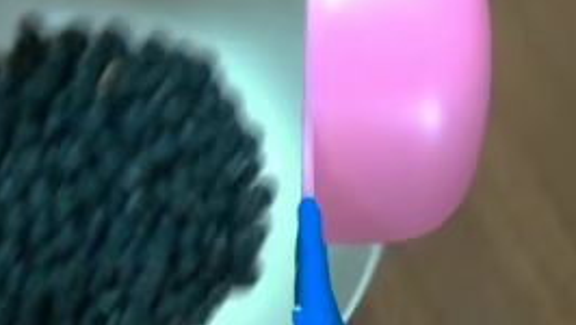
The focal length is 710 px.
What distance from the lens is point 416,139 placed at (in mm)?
126

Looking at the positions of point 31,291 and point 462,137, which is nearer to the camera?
point 462,137

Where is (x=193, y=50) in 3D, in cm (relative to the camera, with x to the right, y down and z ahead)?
(-3.5, -4.3, 27.0)

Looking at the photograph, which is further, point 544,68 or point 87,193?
point 544,68

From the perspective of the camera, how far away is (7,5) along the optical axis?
239 millimetres

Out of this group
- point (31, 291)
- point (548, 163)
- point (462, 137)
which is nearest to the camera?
point (462, 137)

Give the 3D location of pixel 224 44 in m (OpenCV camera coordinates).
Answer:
(-0.024, -0.045, 0.266)

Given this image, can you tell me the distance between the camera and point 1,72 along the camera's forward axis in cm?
24.4

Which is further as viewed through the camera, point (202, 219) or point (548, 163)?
point (548, 163)

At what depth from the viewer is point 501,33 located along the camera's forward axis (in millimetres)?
363

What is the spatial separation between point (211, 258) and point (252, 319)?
2.6 centimetres

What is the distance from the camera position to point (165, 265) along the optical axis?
24.5 centimetres

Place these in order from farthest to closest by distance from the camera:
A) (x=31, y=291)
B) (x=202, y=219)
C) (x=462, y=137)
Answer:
1. (x=202, y=219)
2. (x=31, y=291)
3. (x=462, y=137)

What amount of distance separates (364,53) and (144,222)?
14.3cm

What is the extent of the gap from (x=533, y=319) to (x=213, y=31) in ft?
0.673

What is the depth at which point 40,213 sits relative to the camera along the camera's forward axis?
0.232m

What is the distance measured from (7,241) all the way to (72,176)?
1.12 inches

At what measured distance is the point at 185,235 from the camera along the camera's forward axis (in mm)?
250

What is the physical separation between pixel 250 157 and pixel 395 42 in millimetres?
147

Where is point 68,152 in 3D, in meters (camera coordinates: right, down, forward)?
(-0.073, -0.003, 0.240)

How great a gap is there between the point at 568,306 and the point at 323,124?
26.6 cm

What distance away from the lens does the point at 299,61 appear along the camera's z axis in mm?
247

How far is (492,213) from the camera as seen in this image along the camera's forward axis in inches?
13.38
